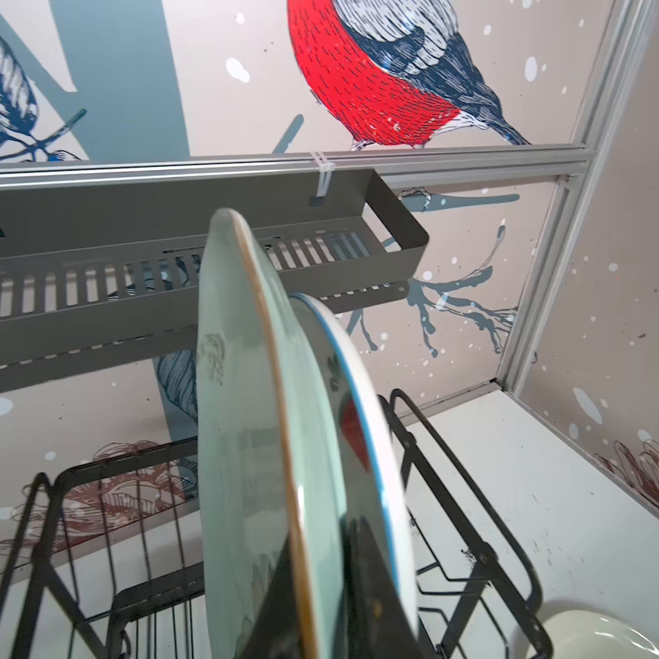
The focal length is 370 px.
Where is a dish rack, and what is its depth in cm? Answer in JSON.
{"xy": [45, 282], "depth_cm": 29.5}
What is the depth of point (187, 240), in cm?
35.2
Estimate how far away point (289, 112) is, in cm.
39.2
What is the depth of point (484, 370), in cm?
76.7
